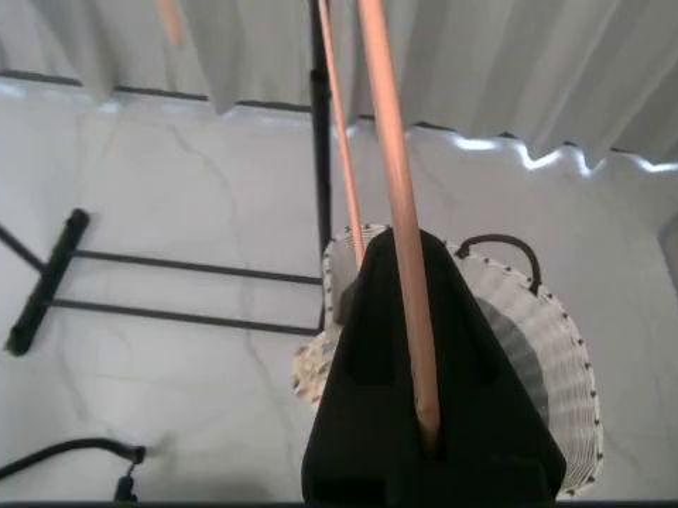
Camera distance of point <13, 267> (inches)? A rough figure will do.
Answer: Its depth is about 49 inches.
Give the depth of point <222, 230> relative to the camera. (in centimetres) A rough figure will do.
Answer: The depth is 131 centimetres.
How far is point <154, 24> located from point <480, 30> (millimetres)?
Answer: roughly 923 millimetres
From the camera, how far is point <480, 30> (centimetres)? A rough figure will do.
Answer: It's roughly 117 centimetres from the lens.
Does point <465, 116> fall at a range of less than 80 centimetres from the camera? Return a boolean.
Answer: False
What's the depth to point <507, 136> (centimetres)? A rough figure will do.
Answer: About 150 centimetres.
